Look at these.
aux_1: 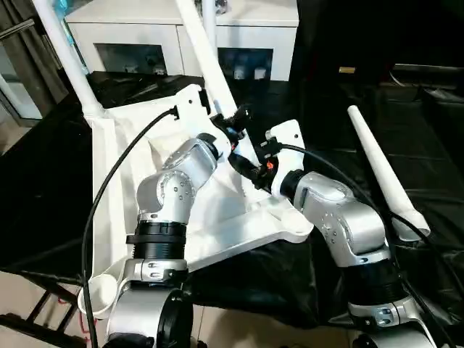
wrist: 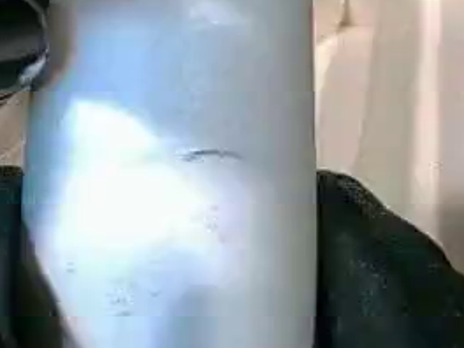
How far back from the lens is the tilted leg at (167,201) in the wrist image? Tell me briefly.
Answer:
It's 83 millimeters away.
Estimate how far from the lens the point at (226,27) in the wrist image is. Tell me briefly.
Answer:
The camera is 88 millimeters from the point at (226,27) in the wrist image.
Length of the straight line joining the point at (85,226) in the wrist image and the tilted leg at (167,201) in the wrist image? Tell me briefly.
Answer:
Around 10 millimeters, point to point.
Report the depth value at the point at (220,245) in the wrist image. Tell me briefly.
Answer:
About 83 millimeters from the camera.
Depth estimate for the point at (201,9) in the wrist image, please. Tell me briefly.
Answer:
Maybe 87 millimeters.
